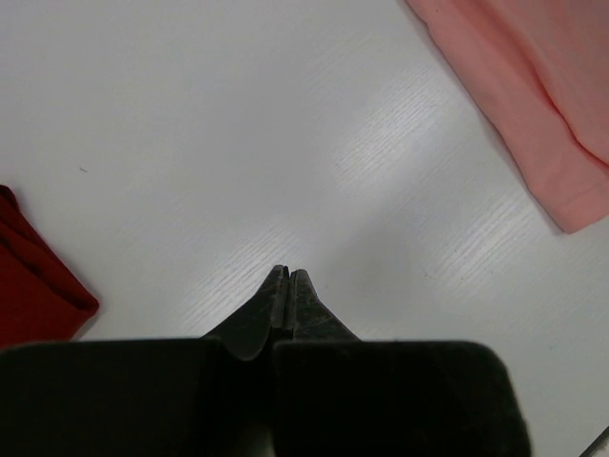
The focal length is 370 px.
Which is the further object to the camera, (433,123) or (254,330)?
(433,123)

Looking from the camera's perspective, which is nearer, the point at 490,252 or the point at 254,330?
the point at 254,330

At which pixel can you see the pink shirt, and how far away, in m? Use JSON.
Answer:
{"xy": [533, 86], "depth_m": 0.311}

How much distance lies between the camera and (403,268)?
0.31 m

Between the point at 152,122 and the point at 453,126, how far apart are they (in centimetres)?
25.6

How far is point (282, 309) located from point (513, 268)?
27.3cm

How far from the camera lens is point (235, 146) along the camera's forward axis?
313mm

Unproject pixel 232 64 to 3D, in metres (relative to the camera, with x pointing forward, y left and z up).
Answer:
(0.318, 0.064, 0.146)

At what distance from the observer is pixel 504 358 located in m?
0.30

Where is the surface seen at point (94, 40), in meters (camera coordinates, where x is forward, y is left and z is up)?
(0.320, 0.185, 0.168)

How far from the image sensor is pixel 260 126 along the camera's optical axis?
12.38 inches

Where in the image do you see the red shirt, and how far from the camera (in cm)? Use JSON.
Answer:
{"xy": [29, 277], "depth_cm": 27.5}

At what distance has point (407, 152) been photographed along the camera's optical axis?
0.31 m

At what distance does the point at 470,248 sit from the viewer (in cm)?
30.8

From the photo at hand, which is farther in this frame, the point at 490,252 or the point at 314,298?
the point at 490,252

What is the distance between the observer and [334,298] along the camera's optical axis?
12.01 inches

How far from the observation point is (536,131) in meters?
0.31

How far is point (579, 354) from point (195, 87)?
0.39m

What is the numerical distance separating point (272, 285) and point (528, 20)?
34.2cm
